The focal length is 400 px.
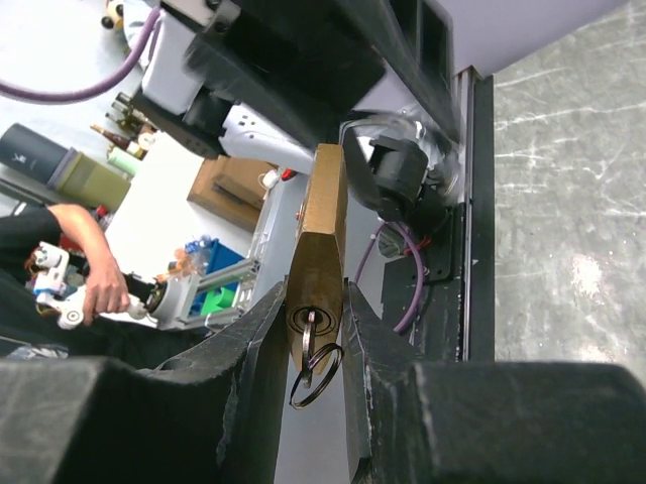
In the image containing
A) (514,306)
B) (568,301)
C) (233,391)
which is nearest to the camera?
(233,391)

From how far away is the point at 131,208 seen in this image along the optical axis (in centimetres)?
228.3

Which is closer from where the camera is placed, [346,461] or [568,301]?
[568,301]

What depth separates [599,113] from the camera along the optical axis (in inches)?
18.11

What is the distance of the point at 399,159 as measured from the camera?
1.559ft

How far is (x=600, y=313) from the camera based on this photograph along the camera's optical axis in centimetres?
36.4

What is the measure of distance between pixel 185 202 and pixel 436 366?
2650mm

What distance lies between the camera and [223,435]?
0.198ft

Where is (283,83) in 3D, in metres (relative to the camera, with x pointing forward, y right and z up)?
(0.213, -0.025, 0.085)

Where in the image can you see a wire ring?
(318,371)

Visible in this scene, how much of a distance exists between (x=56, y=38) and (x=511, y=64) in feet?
9.038

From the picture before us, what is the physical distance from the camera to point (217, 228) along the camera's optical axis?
260.1 centimetres

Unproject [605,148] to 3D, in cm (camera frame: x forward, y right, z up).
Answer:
(43.5, 30.4, 10.1)

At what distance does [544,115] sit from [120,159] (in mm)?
2390

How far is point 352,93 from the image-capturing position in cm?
23.3

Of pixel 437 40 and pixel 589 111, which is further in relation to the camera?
pixel 589 111

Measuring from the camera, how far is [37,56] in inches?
89.47

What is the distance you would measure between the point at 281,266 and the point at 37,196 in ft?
6.002

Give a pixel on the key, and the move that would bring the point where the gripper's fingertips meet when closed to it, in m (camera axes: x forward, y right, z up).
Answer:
(311, 328), offset (-0.027, -0.001, -0.009)
